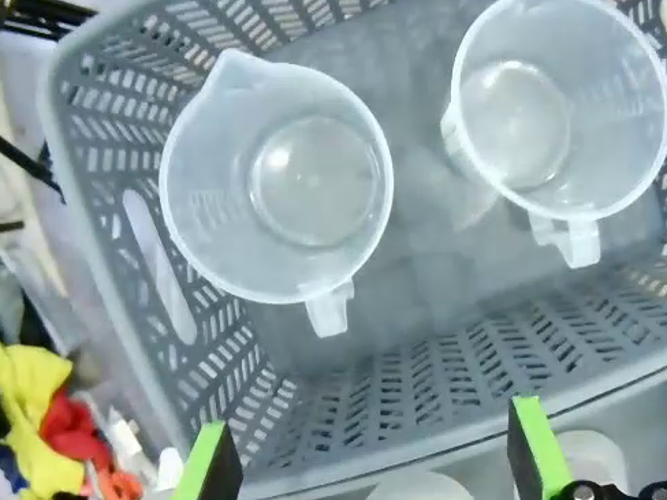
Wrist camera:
* **nearer of point (x=96, y=137) and point (x=320, y=145):** point (x=96, y=137)
* **point (x=399, y=96) z-depth:** 11.3 inches
* **range the basket @ (x=131, y=237) to point (x=469, y=295):** 7.8 inches
